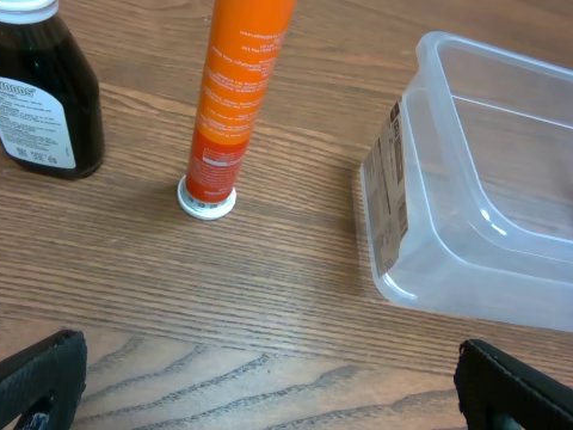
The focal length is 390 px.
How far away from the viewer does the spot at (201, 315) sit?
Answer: 19.4 centimeters.
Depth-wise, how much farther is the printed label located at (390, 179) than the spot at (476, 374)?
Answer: 12.8 centimeters.
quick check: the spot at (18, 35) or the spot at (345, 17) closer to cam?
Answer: The spot at (18, 35).
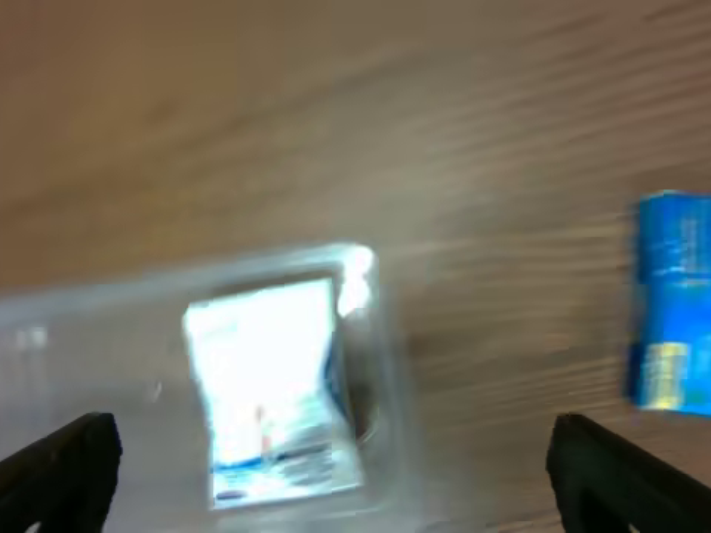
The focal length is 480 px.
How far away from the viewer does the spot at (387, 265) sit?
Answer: 29.4 centimeters.
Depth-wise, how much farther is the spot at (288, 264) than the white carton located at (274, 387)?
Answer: 4.9 centimeters.
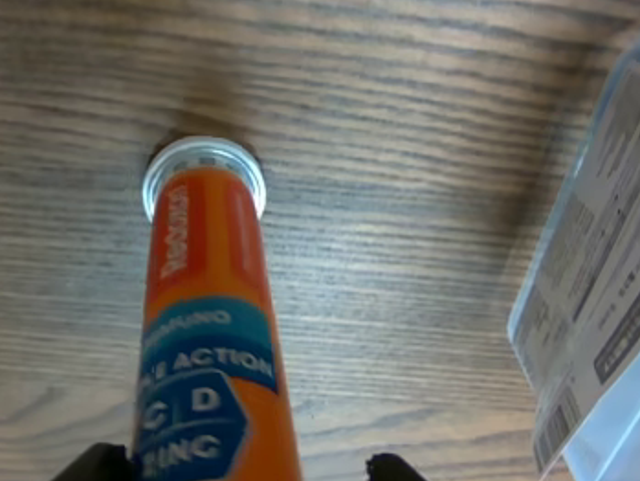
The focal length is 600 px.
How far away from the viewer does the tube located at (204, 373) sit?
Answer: 9.2 centimeters.
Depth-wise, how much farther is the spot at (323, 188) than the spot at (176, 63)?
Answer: 2.5 centimeters.
